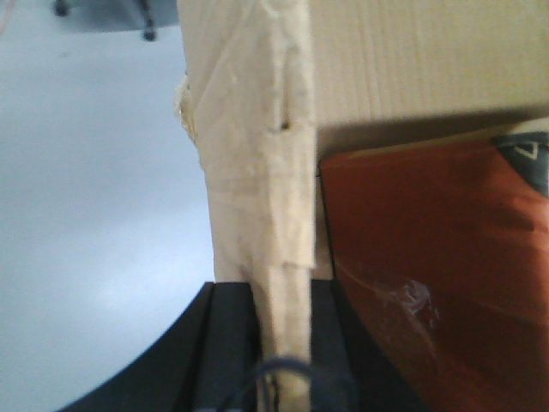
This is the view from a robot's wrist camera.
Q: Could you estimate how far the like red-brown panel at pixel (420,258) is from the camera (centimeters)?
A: 21.1 centimeters
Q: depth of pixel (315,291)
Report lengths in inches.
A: 3.6 inches
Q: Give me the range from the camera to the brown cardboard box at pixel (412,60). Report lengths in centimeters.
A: 27.0 centimeters
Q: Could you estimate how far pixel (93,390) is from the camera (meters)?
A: 0.068 meters
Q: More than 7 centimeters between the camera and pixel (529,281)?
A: Yes
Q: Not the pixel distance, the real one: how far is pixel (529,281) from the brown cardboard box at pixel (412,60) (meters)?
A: 0.161 meters
